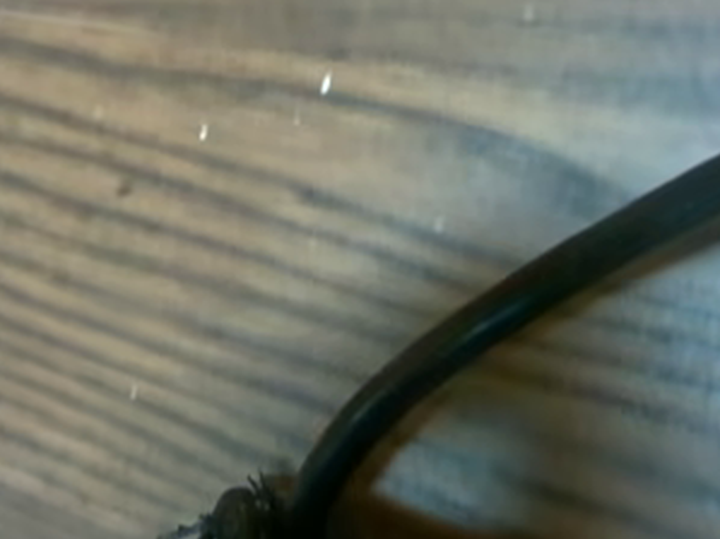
(1) Is the surface at (34,451) more than 7 centimeters from where the picture was taken?
Solution: Yes
(2) what is distance of the surface at (569,215) to the camera
A rough figure will do.
Solution: 10 centimeters
(3) How far is the surface at (569,215) to the surface at (58,179)? A rough figure will do.
Solution: 8 centimeters
(4) Need depth of the surface at (58,179) from the camera. A rough figure will do.
Solution: 12 centimeters
(5) If I'm looking through this camera, how far away is the surface at (229,51)? A rough figure will do.
Solution: 12 centimeters
(6) Distance of the surface at (458,417) from the lens? A rough figure will do.
Solution: 10 centimeters
